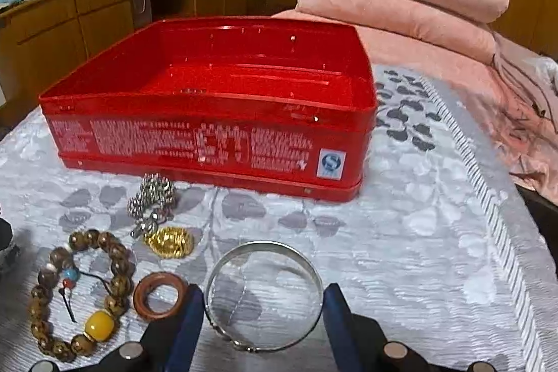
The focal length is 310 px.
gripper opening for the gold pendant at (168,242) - 0.018 meters
